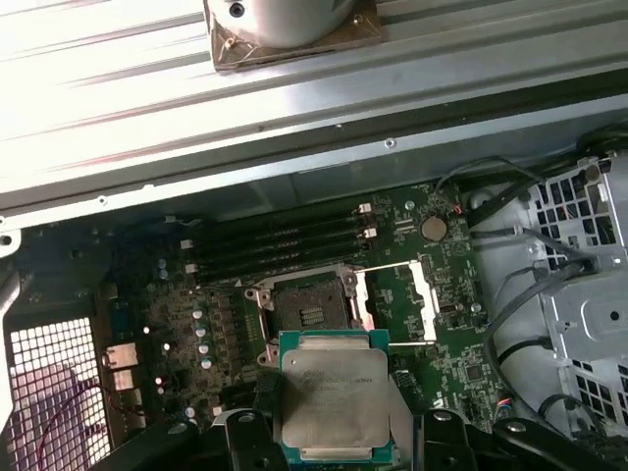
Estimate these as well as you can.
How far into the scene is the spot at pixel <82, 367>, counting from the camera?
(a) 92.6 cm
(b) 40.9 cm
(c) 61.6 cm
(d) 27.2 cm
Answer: (d) 27.2 cm
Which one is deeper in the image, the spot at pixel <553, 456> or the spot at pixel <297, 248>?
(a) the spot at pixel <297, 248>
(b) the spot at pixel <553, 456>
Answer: (a) the spot at pixel <297, 248>
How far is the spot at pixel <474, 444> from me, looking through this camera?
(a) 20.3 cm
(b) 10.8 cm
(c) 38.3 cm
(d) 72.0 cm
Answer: (b) 10.8 cm
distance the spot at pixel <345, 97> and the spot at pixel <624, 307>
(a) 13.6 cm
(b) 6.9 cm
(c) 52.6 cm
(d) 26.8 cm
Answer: (d) 26.8 cm
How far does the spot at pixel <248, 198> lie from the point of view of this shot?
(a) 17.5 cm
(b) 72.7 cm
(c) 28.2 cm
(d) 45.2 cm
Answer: (c) 28.2 cm
